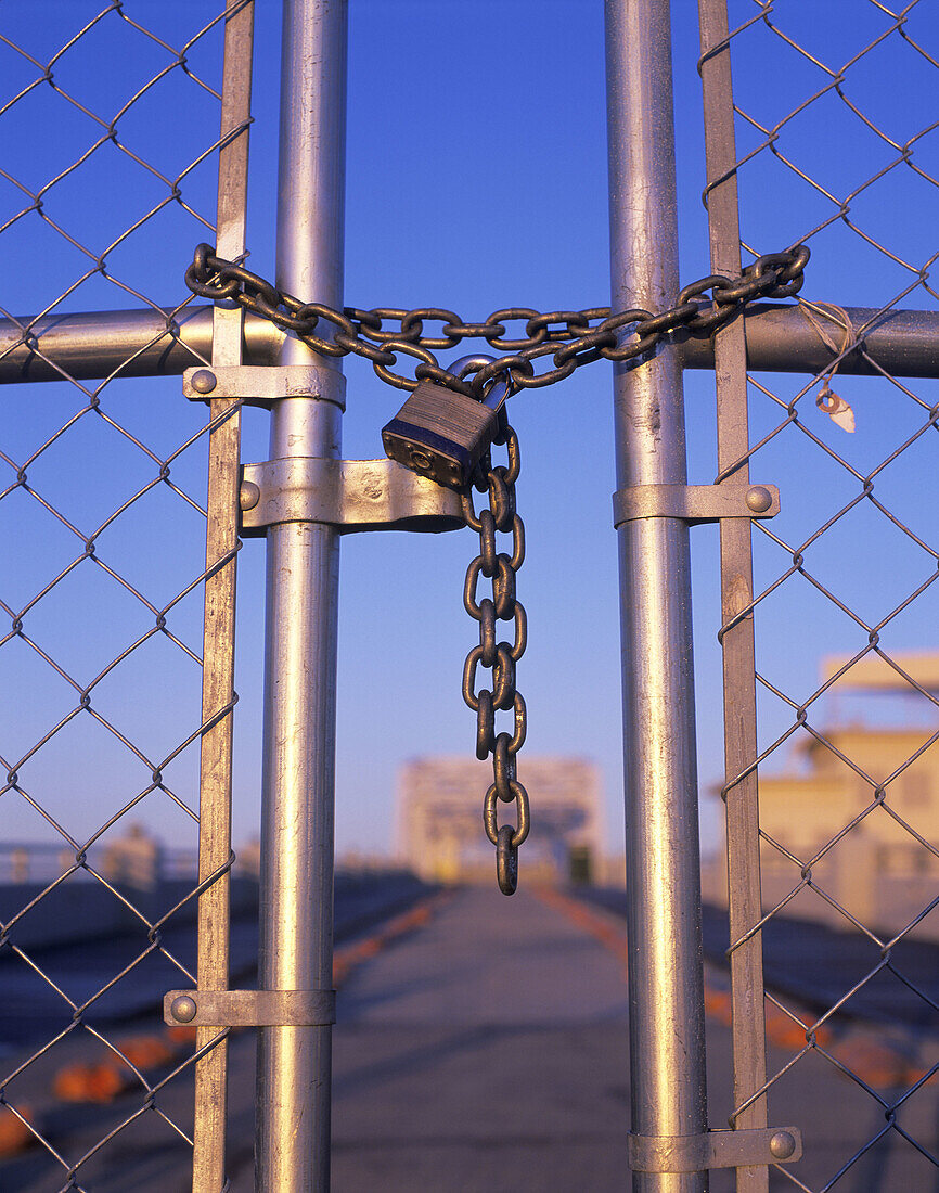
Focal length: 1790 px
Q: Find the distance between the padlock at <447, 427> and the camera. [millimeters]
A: 959 mm
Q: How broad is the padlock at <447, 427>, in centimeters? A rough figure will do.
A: 5 cm
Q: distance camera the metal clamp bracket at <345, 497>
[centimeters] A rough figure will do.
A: 99 cm
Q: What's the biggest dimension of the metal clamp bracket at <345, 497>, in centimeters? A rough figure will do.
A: 12 cm
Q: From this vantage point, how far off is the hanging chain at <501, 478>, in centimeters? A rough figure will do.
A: 97 cm
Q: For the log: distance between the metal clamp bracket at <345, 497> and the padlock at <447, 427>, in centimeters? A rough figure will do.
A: 7 cm
